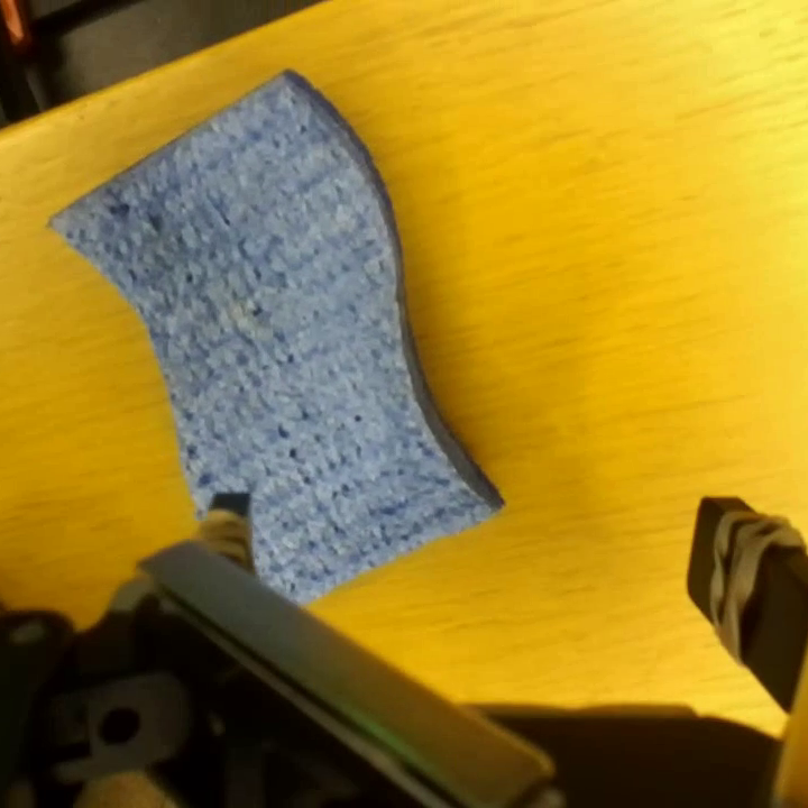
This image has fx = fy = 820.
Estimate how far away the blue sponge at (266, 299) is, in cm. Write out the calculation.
True size ~ 10.9 cm
Endpoints: (183, 136), (397, 555)
Apparent size = sqrt((397 - 183)**2 + (555 - 136)**2) = 470 px
Depth = focal length * true size / apparent size = 820 * 10.9 / 470 = 19.0 cm
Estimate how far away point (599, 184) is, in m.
0.193
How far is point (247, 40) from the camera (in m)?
0.193
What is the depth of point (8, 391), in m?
0.225
